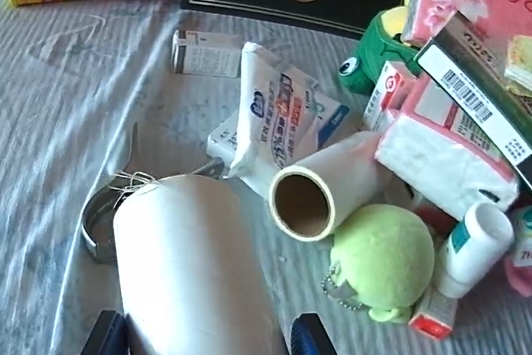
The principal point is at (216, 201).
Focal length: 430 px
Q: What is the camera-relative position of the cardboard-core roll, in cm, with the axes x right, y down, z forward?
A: (6.2, -1.3, 23.2)
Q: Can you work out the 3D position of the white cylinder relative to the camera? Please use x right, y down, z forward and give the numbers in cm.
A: (-0.1, 3.0, 10.3)
